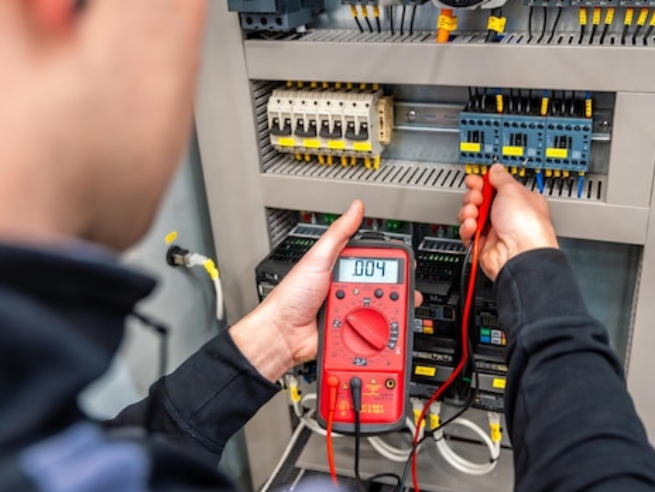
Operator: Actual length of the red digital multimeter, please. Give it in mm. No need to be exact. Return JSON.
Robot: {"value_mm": 172}
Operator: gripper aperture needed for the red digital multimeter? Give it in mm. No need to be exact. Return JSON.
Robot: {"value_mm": 83}
